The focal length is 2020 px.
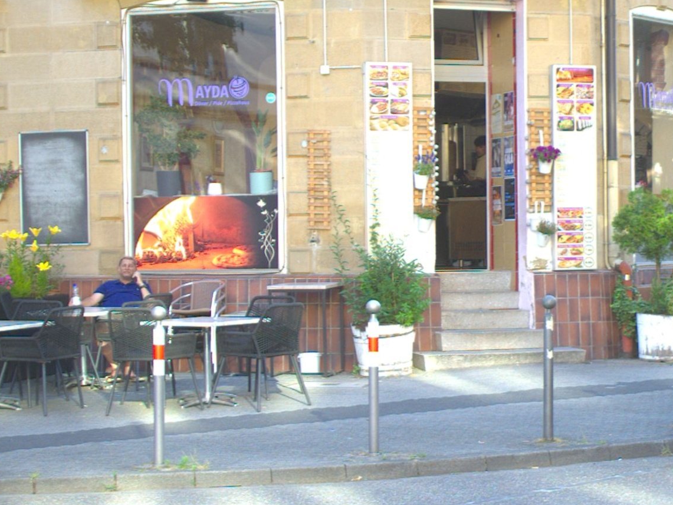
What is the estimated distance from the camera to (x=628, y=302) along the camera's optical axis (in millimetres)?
20985

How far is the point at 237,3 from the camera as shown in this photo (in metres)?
20.8

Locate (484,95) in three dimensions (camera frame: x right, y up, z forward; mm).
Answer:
(1924, 2025, 26244)

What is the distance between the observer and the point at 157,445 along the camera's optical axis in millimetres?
14910

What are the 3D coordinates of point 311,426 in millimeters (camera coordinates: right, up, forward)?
(-197, -1361, 15947)

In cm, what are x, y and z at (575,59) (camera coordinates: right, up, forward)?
(248, 198, 2086)

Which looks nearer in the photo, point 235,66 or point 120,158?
point 120,158

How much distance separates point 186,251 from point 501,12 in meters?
4.09

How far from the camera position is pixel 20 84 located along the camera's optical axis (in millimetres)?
21590

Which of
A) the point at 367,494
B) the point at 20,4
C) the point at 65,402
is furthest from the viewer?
the point at 20,4

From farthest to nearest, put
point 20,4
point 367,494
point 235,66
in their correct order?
point 235,66
point 20,4
point 367,494

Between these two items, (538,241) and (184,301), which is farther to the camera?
(538,241)

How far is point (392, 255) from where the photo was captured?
66.0ft

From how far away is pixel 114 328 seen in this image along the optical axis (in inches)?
766

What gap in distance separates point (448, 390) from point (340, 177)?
3120 millimetres

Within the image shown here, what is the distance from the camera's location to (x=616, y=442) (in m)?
14.3

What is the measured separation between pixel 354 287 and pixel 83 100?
12.2ft

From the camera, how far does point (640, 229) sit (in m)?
20.6

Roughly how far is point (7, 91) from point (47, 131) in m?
0.62

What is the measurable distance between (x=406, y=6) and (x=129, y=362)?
448cm

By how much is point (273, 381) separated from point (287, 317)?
1.12 metres

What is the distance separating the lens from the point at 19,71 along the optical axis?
2163cm
